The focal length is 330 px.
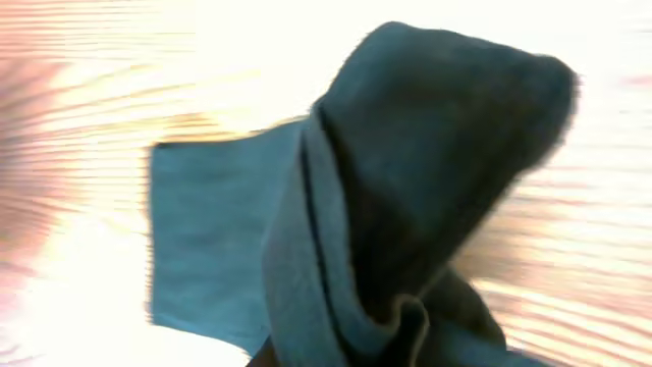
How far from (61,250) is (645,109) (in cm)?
43.1

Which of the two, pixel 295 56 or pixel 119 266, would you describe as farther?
pixel 119 266

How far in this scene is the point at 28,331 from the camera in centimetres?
33.1

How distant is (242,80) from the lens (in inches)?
8.68

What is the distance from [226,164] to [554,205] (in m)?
0.203

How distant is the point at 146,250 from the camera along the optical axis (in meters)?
0.268

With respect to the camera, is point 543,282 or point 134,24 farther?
point 134,24

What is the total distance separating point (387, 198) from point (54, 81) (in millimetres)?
290

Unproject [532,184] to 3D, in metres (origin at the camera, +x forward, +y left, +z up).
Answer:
(0.179, -0.114, -0.001)

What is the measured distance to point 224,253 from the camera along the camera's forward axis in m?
0.244

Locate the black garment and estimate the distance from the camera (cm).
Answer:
(409, 174), 17.6 cm

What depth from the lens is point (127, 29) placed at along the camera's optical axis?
24.2 centimetres

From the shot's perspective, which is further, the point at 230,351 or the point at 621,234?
the point at 230,351

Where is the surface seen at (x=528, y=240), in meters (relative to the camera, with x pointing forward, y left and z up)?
(0.184, -0.115, -0.032)

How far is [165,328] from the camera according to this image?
27.5 centimetres

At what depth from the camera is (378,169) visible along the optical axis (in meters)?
0.174

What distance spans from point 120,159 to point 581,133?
0.309 metres

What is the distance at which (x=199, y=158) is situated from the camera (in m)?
0.240
